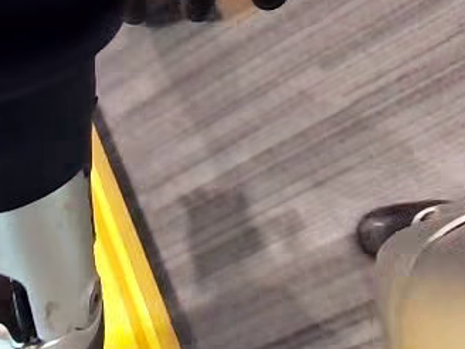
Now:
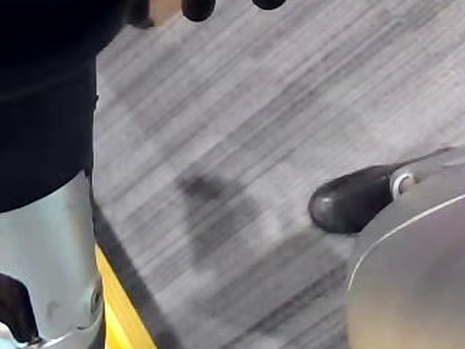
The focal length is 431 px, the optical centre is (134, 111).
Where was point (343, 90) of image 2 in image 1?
[415, 114]
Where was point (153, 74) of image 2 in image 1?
[212, 68]
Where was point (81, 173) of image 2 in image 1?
on the gripper
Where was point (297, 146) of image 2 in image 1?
[354, 165]
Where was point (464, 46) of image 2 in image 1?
out of view
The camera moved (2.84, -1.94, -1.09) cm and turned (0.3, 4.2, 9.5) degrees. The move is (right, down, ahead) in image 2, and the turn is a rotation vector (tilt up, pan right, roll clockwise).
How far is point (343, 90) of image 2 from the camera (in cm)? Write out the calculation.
Match in image 1: (415, 114)
Lens distortion: small
Without the rotation = (415, 114) rotated by (-0.3, -4.2, -9.5) degrees = (369, 74)
Shift in x = 369 - 343 = 26 px
Pixels from centre = 369 - 134 = 235 px
Depth = (focal length * move right - pixels from centre * move ahead) / shift = (431 * 2.84 - 235 * (-1.09)) / 26 = (1224.04 - (-256.15)) / 26 = 1480.19 / 26 = 56.9 cm
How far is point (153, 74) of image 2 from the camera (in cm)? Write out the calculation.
Match in image 1: (212, 68)
Lens distortion: small
Without the rotation = (212, 68) rotated by (-0.3, -4.2, -9.5) degrees = (172, 61)
Shift in x = 172 - 153 = 19 px
Pixels from centre = 172 - 134 = 38 px
Depth = (focal length * move right - pixels from centre * move ahead) / shift = (431 * 2.84 - 38 * (-1.09)) / 19 = (1224.04 - (-41.42)) / 19 = 1265.46 / 19 = 66.6 cm
